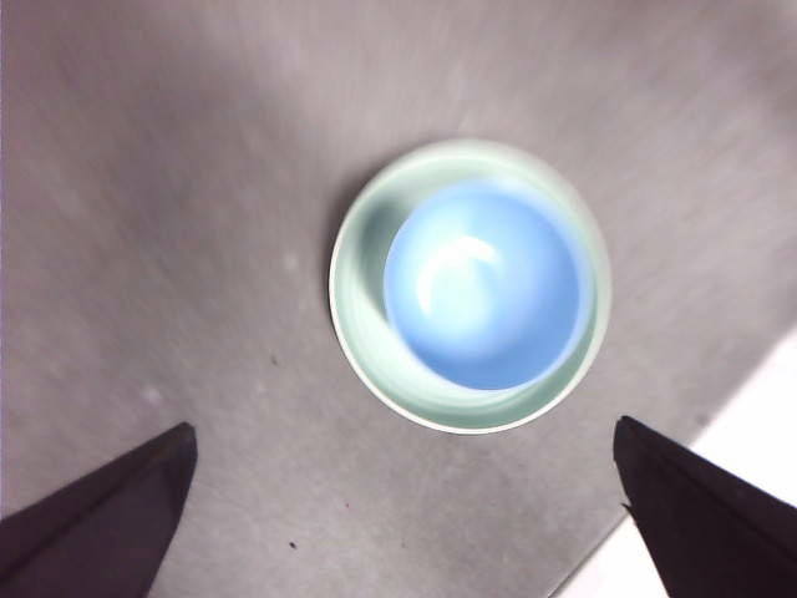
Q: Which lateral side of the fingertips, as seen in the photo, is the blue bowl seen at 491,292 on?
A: right
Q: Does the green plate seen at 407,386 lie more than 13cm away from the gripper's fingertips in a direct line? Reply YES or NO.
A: YES
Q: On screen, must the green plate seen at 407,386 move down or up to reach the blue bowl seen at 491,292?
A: up
